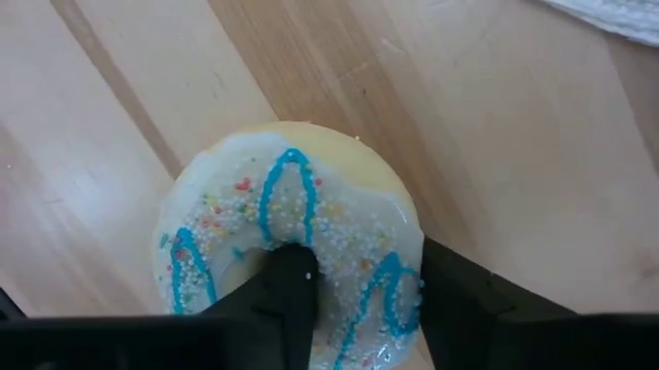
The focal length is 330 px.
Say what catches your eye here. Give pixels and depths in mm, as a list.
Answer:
- cream-iced donut (293, 221): 80 mm

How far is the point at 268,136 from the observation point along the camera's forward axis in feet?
0.26

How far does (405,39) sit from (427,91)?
16 mm

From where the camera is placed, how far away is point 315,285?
82 mm

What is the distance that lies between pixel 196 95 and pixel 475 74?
83 mm

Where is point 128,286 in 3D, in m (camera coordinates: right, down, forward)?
(-0.077, 0.038, 0.127)

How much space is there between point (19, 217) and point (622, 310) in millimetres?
215

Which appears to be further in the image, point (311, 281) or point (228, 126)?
point (228, 126)

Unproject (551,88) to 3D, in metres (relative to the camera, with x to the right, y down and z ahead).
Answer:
(0.062, -0.028, 0.092)

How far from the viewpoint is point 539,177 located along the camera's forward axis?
0.325ft

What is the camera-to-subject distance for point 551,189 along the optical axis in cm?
10.0

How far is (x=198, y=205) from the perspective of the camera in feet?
0.27

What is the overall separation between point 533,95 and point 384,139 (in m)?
0.04

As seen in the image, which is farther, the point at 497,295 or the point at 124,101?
the point at 124,101

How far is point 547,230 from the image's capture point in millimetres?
103

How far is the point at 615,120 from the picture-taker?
0.303 feet

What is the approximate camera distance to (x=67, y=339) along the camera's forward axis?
35 mm

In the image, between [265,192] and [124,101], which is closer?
[265,192]
